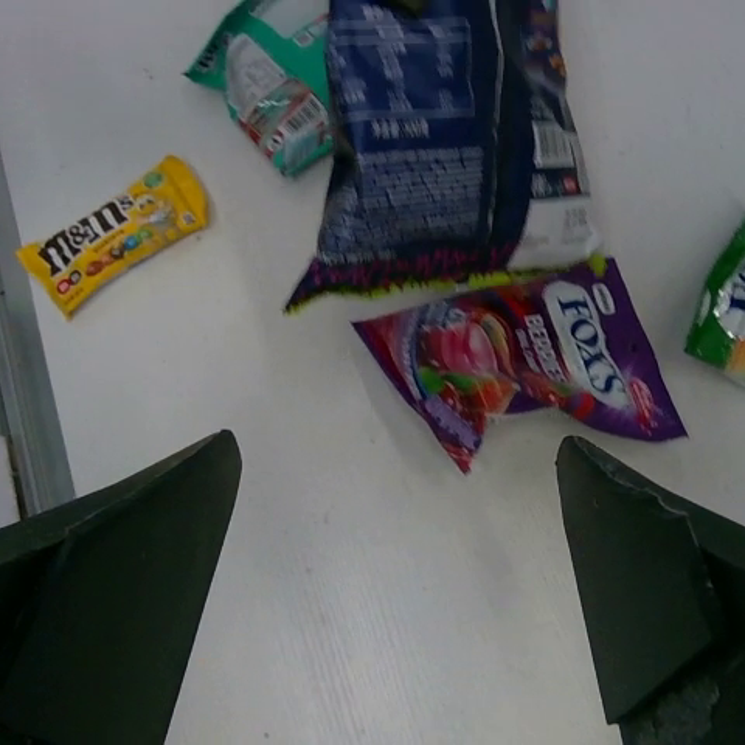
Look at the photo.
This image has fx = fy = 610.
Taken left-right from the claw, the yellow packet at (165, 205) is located 183 millimetres to the left.
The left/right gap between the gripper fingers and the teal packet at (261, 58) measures 117 millimetres to the left.
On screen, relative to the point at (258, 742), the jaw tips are higher.
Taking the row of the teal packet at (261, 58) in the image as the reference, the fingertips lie below it.
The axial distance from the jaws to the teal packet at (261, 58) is 391 millimetres.
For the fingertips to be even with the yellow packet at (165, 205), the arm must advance 295 millimetres.
